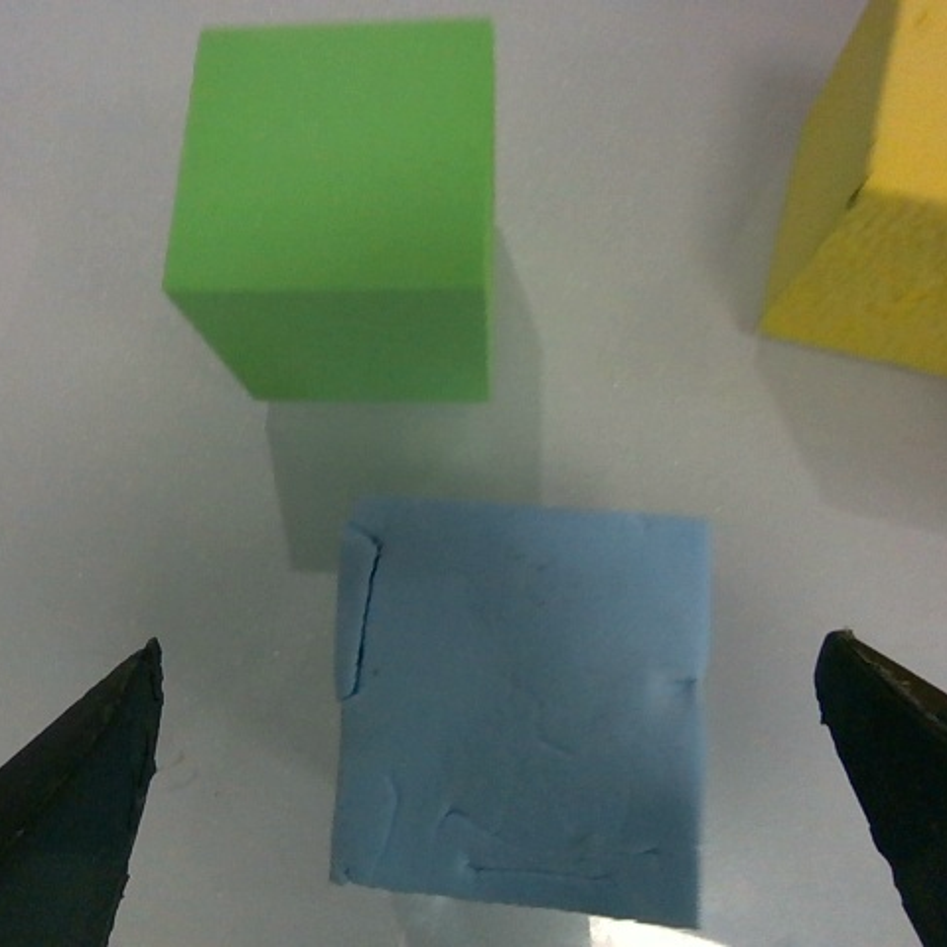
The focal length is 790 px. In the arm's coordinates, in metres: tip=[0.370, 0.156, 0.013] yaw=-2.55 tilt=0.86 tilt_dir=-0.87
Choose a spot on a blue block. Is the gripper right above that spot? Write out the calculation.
Blue block: pixel (519, 655)
Spot straight below the gripper: (458, 673)
Gap right in the image ≈ 0.009 m
Gap up in the image ≈ 0.002 m
Image right, in the arm's axes = (cos(yaw), sin(yaw)) = (cos(-2.55), sin(-2.55)) = (-0.830, -0.558)
Image up, in the arm's axes = (-sin(yaw), cos(yaw)) = (0.558, -0.830)
Move = gap right × image right + gap up × image up = 0.009 × (-0.830, -0.558) + 0.002 × (0.558, -0.830) = (-0.006, -0.007) m
New position = tip + move = (0.370, 0.156) + (-0.006, -0.007) = (0.364, 0.149) m
Distance to move = √((-0.006)² + (-0.007)²) = 0.009 m
Lined up (within 0.02 m)? 0.009 < 0.02, so yes
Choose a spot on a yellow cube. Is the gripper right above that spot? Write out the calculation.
Yellow cube: pixel (896, 265)
Spot straight below the gripper: (458, 673)
Gap right in the image ≈ 0.088 m
Gap up in the image ≈ 0.083 m
Image right, in the arm's axes = (cos(yaw), sin(yaw)) = (cos(-2.55), sin(-2.55)) = (-0.830, -0.558)
Image up, in the arm's axes = (-sin(yaw), cos(yaw)) = (0.558, -0.830)
Move = gap right × image right + gap up × image up = 0.088 × (-0.830, -0.558) + 0.083 × (0.558, -0.830) = (-0.027, -0.118) m
New position = tip + move = (0.370, 0.156) + (-0.027, -0.118) = (0.343, 0.038) m
Distance to move = √((-0.027)² + (-0.118)²) = 0.121 m
Lined up (within 0.02 m)? 0.121 ≥ 0.02, so no
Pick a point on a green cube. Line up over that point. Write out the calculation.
Green cube: pixel (332, 247)
Spot straight below the gripper: (458, 673)
Gap right in the image ≈ -0.024 m
Gap up in the image ≈ 0.080 m
Image right, in the arm's axes = (cos(yaw), sin(yaw)) = (cos(-2.55), sin(-2.55)) = (-0.830, -0.558)
Image up, in the arm's axes = (-sin(yaw), cos(yaw)) = (0.558, -0.830)
Move = gap right × image right + gap up × image up = -0.024 × (-0.830, -0.558) + 0.080 × (0.558, -0.830) = (0.065, -0.053) m
New position = tip + move = (0.370, 0.156) + (0.065, -0.053) = (0.435, 0.103) m
Distance to move = √(0.065² + (-0.053)²) = 0.084 m
Lined up before moving (within 0.02 m)? 0.084 ≥ 0.02, so no
